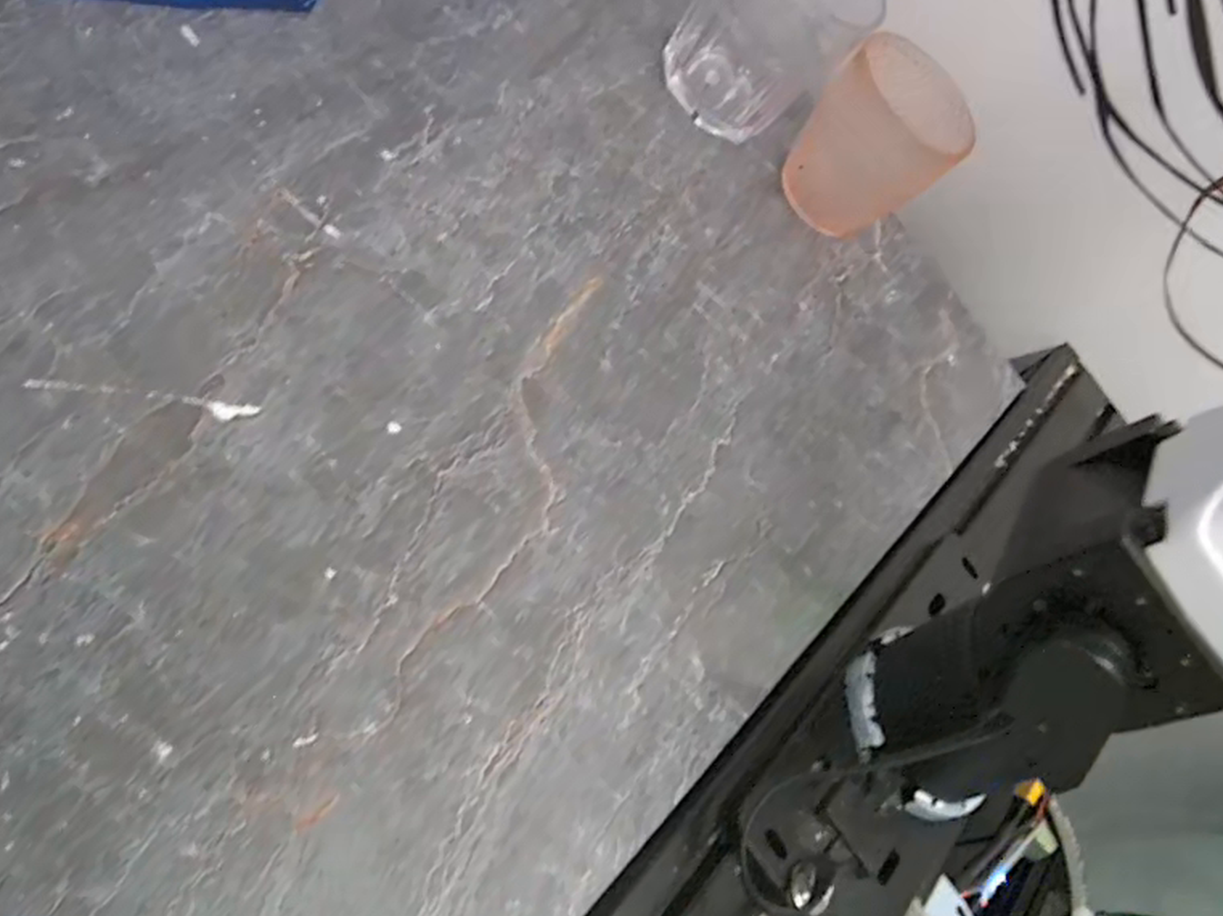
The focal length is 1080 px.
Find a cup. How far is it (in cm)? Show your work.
Pixel: (889, 132)
Endpoints: (821, 93), (920, 192)
Size in the image = √((920 − 821)² + (192 − 93)²) = 140 px
Real size ≈ 6.7 cm
Depth = focal length × real size / size in the image = 1080 × 6.7 / 140 = 51.7 cm
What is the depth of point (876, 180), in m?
0.54
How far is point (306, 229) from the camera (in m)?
0.40
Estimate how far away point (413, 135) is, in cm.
44.9
